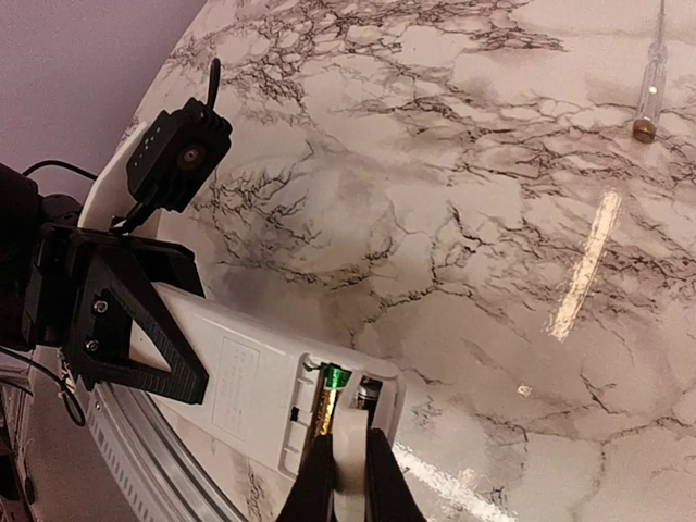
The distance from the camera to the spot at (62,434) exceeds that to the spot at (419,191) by 18cm.
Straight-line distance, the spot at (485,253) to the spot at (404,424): 10cm.
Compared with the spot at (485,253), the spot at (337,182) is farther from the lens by 6cm.
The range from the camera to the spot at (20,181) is 16cm.
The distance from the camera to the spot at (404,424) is 19cm.
